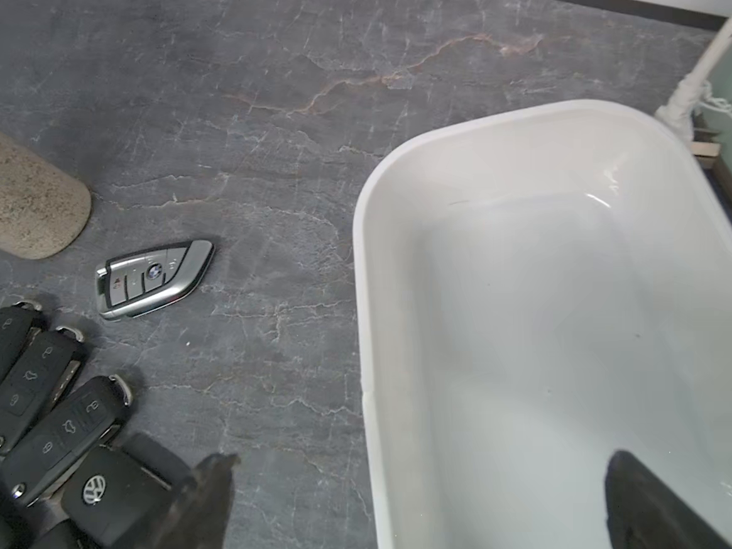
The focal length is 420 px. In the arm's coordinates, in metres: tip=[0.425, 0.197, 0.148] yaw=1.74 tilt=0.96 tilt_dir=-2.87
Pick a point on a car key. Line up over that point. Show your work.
Car key: at (19, 321)
Going straight down, the gripper lands at: (459, 464)
Offset right in the picture ≈ -0.278 m
Offset up in the picture ≈ 0.073 m
Picture right, in the arm's axes = (cos(yaw), sin(yaw)) = (cos(1.74), sin(1.74)) = (-0.168, 0.986)
Picture up, in the arm's axes = (-sin(yaw), cos(yaw)) = (-0.986, -0.168)
Move = offset right × picture right + offset up × picture up = -0.278 × (-0.168, 0.986) + 0.073 × (-0.986, -0.168) = (-0.025, -0.286) m
Goal = tip + move = (0.425, 0.197) + (-0.025, -0.286) = (0.400, -0.089) m
Length of the move = √((-0.025)² + (-0.286)²) = 0.287 m
Lined up to begin with (within 0.02 m)? 0.287 ≥ 0.02, so no
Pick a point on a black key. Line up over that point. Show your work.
Black key: at (44, 459)
Going straight down, the gripper lands at: (459, 464)
Offset right in the picture ≈ -0.224 m
Offset up in the picture ≈ 0.000 m
Picture right, in the arm's axes = (cos(yaw), sin(yaw)) = (cos(1.74), sin(1.74)) = (-0.168, 0.986)
Picture up, in the arm's axes = (-sin(yaw), cos(yaw)) = (-0.986, -0.168)
Move = offset right × picture right + offset up × picture up = -0.224 × (-0.168, 0.986) + 0.000 × (-0.986, -0.168) = (0.038, -0.221) m
Goal = tip + move = (0.425, 0.197) + (0.038, -0.221) = (0.463, -0.024) m
Length of the move = √(0.038² + (-0.221)²) = 0.224 m
Lined up to begin with (within 0.02 m)? 0.224 ≥ 0.02, so no
